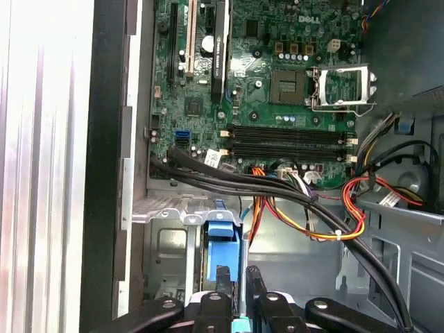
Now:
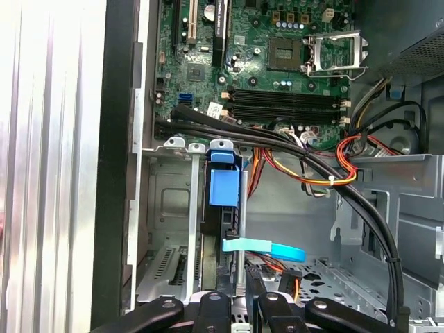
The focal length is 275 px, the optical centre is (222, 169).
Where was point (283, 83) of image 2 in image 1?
[286, 118]
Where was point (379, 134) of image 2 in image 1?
[387, 169]
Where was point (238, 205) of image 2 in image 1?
[238, 277]
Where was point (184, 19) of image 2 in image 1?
[181, 52]
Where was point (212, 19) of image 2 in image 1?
[211, 50]
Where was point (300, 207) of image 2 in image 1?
[303, 246]
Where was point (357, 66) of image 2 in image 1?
[365, 102]
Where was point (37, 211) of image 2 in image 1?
[26, 252]
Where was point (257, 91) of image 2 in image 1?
[259, 127]
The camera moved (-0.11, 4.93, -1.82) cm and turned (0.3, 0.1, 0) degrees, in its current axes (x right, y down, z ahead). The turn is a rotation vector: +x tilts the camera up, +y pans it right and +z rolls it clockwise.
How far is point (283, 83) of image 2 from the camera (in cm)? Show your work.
In image 1: (286, 118)
Lens distortion: small
Corrected for the turn = (286, 118) rotated by (-0.3, -0.1, 0) degrees = (285, 120)
Shift in y = 120 - 83 = 37 px
Pixels from centre = 120 - 169 = -49 px
Depth = (focal length * move down - pixels from centre * move ahead) / shift = (275 * 4.93 - (-49) * (-1.82)) / 37 = (1355.75 - 89.18) / 37 = 1266.57 / 37 = 34.2 cm
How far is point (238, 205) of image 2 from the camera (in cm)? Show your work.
In image 1: (238, 277)
Lens distortion: small
Corrected for the turn = (238, 277) rotated by (-0.3, -0.1, 0) degrees = (238, 279)
Shift in y = 279 - 205 = 74 px
Pixels from centre = 279 - 169 = 110 px
Depth = (focal length * move down - pixels from centre * move ahead) / shift = (275 * 4.93 - 110 * (-1.82)) / 74 = (1355.75 - (-200.2)) / 74 = 1555.95 / 74 = 21.0 cm
